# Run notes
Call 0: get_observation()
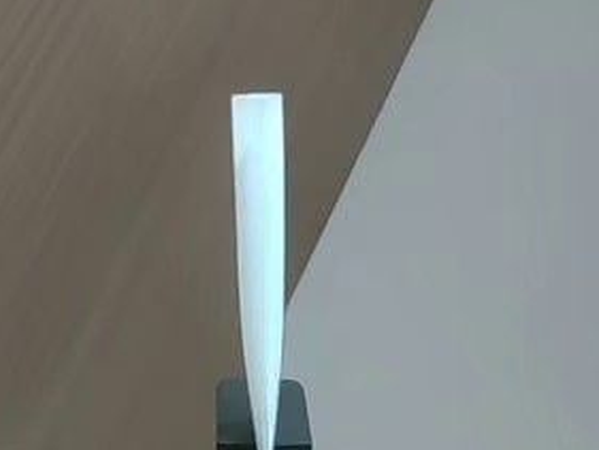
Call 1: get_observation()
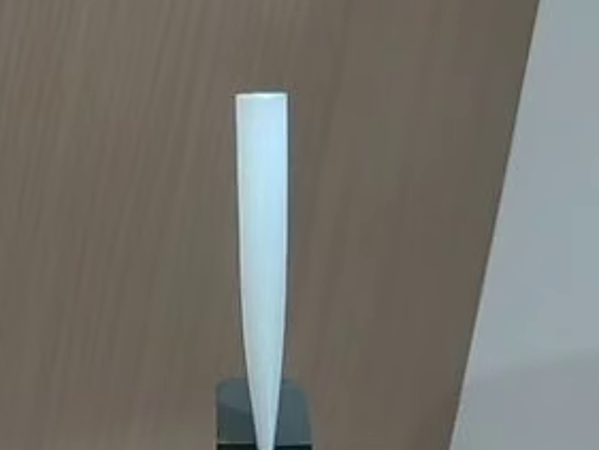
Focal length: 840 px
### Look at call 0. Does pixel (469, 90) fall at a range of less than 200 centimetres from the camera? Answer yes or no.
yes

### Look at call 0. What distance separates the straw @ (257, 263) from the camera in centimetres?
roughly 16 centimetres

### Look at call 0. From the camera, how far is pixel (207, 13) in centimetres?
roughly 48 centimetres

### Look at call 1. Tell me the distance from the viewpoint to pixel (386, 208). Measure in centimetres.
roughly 59 centimetres

